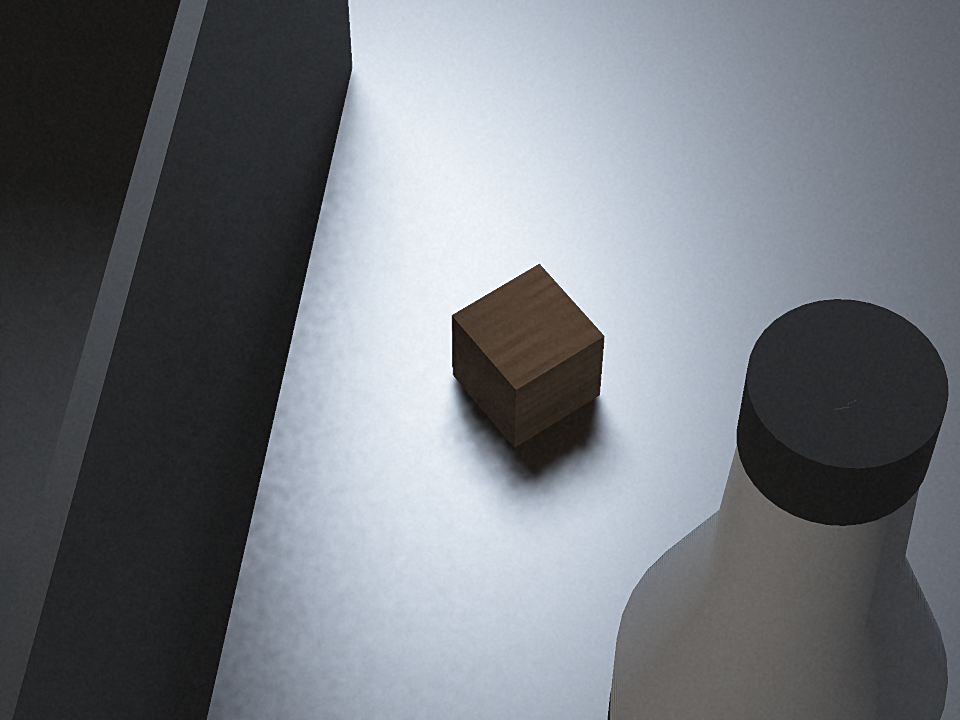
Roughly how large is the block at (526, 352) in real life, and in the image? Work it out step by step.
True size ≈ 3.8 cm
Opposite edges: (490, 293), (565, 415)
Size in the image = √((565 − 490)² + (415 − 293)²) = 143 px
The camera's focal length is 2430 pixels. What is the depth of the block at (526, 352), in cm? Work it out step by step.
Distance from the camera = focal length × true size ÷ size in the image = 2430 × 3.8 ÷ 143 = 64.6 cm
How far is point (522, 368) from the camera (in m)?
0.60
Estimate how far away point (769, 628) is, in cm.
39.7
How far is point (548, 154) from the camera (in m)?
0.68
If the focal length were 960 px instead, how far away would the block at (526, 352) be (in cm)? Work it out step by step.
Distance from the camera = focal length × true size ÷ size in the image = 960 × 3.8 ÷ 143 = 25.5 cm
